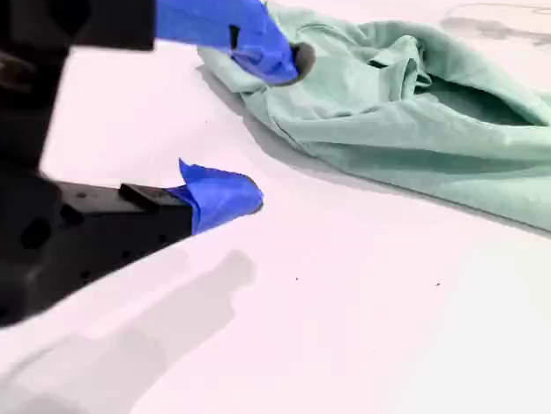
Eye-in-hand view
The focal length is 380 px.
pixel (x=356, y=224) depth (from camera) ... 17.4 cm
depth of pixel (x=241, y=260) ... 16.2 cm
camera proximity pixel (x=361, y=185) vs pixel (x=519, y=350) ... pixel (x=519, y=350)
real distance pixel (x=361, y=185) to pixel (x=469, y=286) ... 7.3 cm
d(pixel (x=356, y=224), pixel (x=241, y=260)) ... 5.6 cm
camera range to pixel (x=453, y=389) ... 11.9 cm
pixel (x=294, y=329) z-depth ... 13.7 cm
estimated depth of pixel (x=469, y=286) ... 14.7 cm
